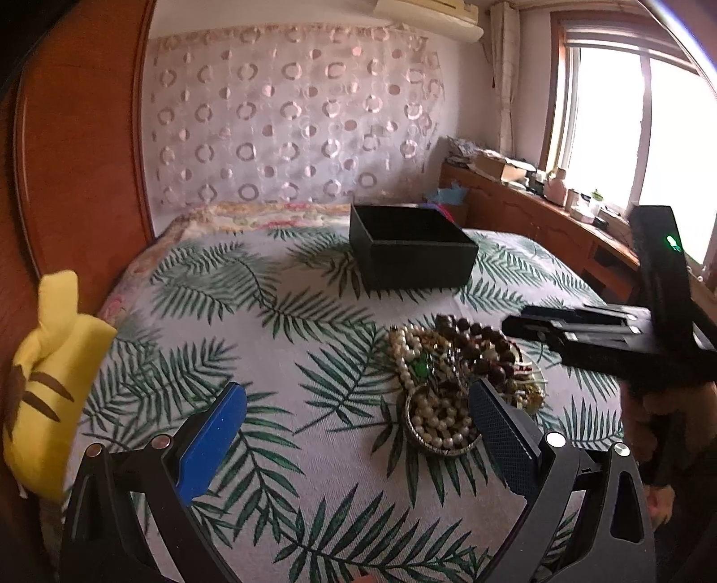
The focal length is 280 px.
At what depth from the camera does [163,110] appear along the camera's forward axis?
1.266 meters

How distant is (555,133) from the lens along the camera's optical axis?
134.4cm

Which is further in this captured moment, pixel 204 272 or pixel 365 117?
pixel 365 117

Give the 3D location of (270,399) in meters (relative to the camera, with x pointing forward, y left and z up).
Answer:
(0.183, 0.063, -0.068)

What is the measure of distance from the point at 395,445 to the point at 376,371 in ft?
0.208

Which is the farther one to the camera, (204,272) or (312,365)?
(204,272)

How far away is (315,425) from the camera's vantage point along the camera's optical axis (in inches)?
6.75

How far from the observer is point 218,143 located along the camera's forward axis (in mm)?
1595

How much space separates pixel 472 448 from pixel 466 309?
162 mm

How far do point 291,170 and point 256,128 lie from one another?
0.442 m

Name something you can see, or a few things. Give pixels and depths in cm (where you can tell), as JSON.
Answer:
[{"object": "window", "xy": [628, 121]}, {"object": "bed", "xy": [314, 287], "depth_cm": 29.6}, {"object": "cluttered wooden shelf", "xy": [529, 197], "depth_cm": 132.4}, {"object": "open black square box", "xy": [410, 247], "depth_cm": 27.1}, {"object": "yellow soft toy", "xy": [49, 386]}]

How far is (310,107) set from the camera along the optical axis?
1.623 meters

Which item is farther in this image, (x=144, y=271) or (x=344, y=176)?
(x=344, y=176)

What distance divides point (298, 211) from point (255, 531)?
1.382 meters

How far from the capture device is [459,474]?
146 millimetres

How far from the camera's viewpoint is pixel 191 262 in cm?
32.3

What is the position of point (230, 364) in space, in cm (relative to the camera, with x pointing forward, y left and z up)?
(20.4, 10.4, -4.9)

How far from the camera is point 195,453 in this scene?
0.064 m
